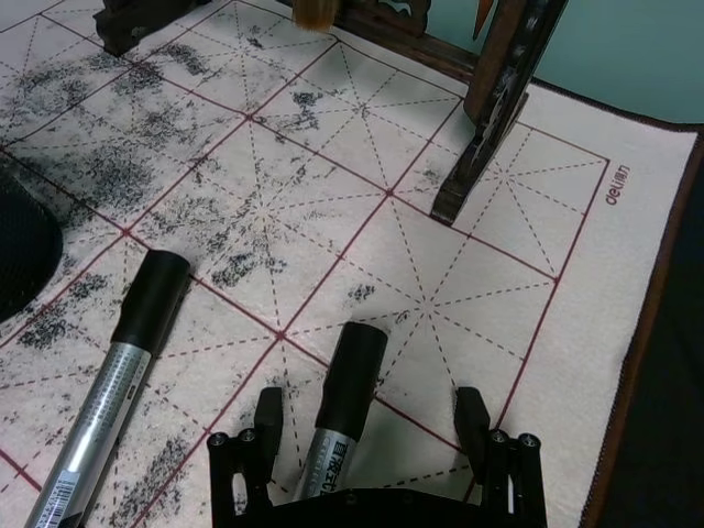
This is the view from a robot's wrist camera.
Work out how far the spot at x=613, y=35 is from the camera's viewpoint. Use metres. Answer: 0.267 m
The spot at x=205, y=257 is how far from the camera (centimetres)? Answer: 21.6 cm
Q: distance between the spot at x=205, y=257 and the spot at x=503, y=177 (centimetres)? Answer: 17.2 cm
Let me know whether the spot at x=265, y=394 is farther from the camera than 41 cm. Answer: Nope
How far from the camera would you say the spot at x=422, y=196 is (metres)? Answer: 0.241 m
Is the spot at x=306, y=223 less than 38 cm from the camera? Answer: Yep
